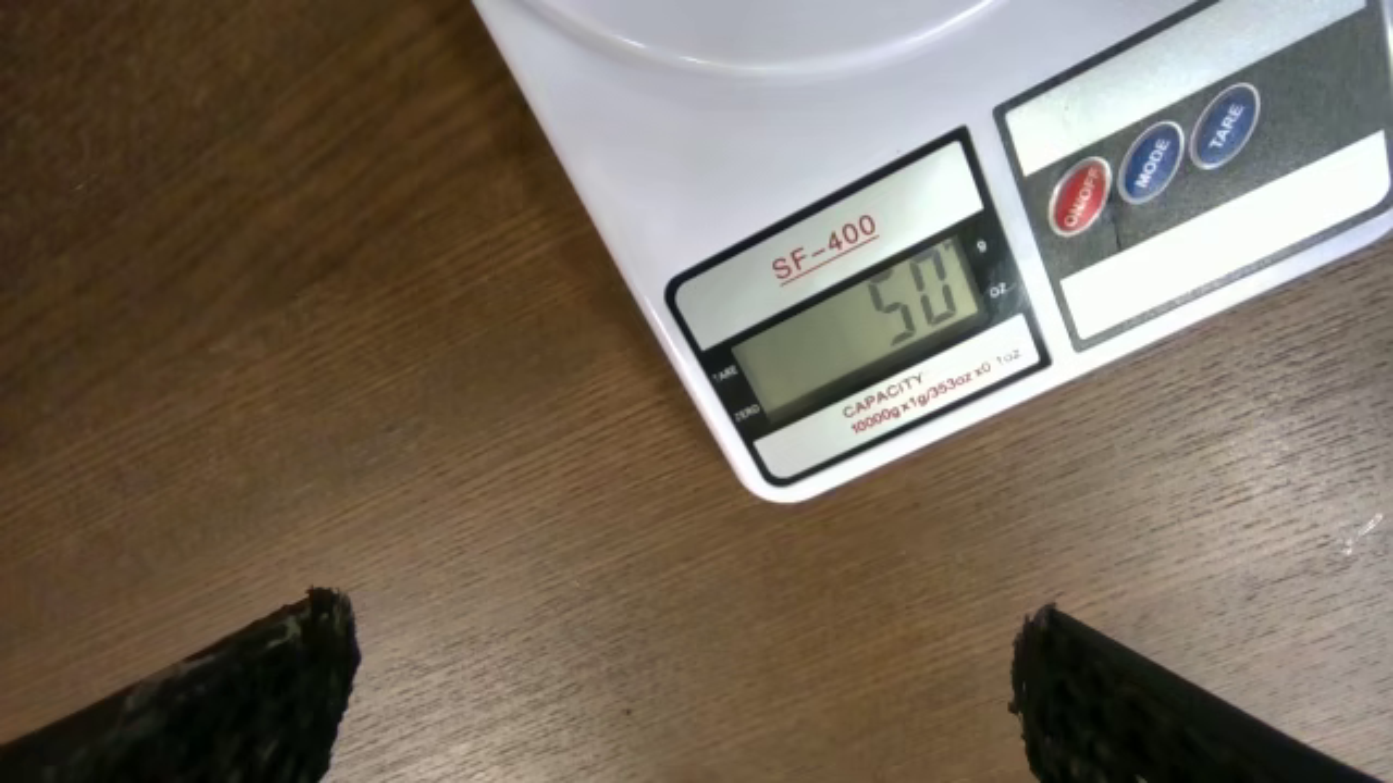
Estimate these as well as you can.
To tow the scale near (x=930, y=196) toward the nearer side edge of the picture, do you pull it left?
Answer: No
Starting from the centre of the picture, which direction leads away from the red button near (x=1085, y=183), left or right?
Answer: Left
